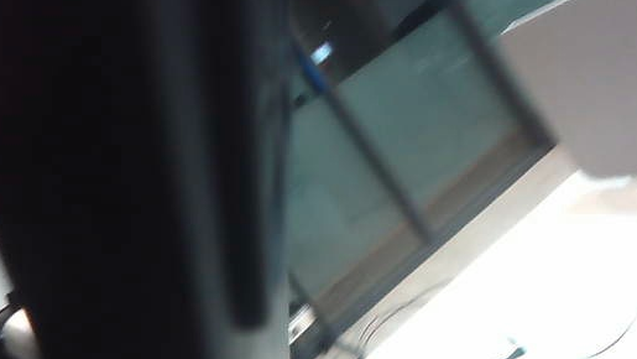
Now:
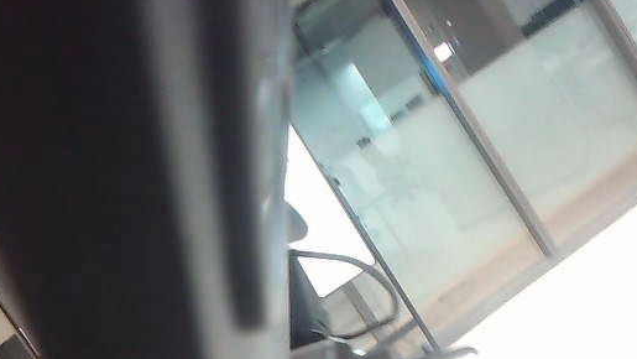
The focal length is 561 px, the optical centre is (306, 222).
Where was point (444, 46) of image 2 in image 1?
[322, 47]
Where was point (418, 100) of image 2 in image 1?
[301, 100]
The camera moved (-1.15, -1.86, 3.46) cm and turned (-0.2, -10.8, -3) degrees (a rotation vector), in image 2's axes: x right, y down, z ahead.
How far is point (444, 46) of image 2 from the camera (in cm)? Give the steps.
In image 1: (322, 47)
Lens distortion: small
Corrected for the turn = (322, 47) rotated by (0.2, 10.8, 3) degrees = (439, 44)
Parallax in x = 439 − 444 = -5 px, too small to triangulate
Estimated depth ≈ 373.5 cm
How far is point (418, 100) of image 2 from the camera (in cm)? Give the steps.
In image 1: (301, 100)
Lens distortion: small
Corrected for the turn = (301, 100) rotated by (0.2, 10.8, 3) degrees = (414, 99)
Parallax in x = 414 − 418 = -4 px, too small to triangulate
Estimated depth ≈ 369.3 cm
